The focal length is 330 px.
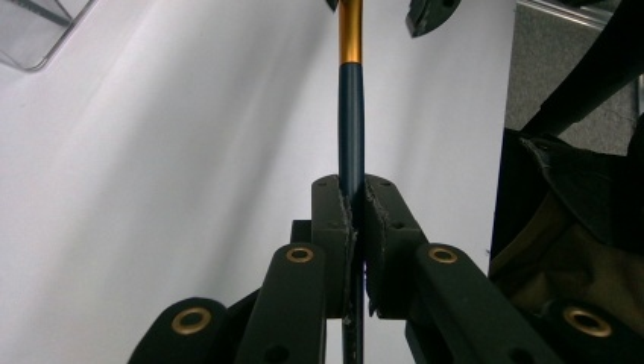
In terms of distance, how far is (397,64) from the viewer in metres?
0.237

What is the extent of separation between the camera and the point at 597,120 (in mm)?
1087

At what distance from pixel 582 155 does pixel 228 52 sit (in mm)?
372

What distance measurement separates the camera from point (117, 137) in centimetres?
19.9

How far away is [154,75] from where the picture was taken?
0.701ft

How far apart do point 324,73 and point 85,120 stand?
0.153 meters

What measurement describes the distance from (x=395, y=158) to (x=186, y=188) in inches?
5.19

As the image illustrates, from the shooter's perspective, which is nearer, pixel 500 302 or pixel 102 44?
pixel 500 302

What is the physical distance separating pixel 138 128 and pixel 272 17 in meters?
0.120

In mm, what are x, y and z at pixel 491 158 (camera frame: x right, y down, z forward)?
(115, -16, 225)

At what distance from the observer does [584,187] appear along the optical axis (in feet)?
1.035

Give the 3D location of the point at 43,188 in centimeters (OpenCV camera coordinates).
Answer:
(-15.9, 0.4, 18.6)

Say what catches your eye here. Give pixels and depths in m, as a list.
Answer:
- blue handle (350, 114): 0.086 m

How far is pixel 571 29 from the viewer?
1193 millimetres

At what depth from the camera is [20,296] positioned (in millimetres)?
170

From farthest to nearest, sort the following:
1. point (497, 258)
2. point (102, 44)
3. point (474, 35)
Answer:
point (497, 258)
point (474, 35)
point (102, 44)

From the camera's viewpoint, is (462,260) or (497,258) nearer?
(462,260)

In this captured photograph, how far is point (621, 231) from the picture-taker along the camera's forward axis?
0.916 ft
